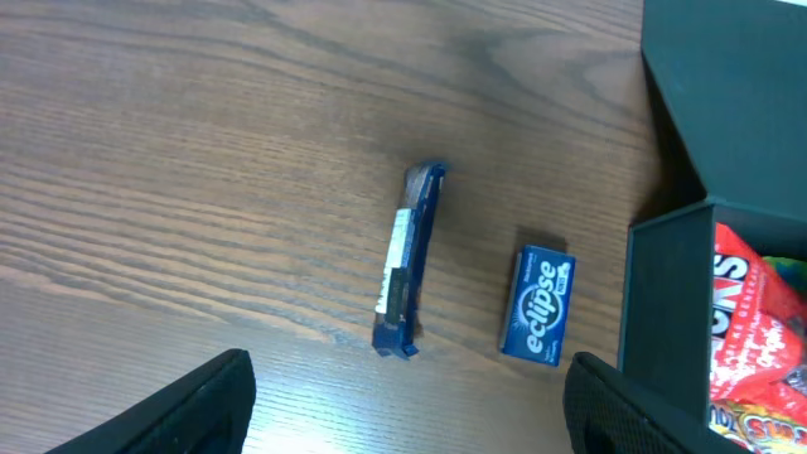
(1) Work out how long the blue Eclipse gum pack is. I need it in metres.
Solution: about 0.075 m
(2) Before I do anything, I need to know how wide the blue Eclipse gum pack is. I need it in metres.
Solution: about 0.040 m
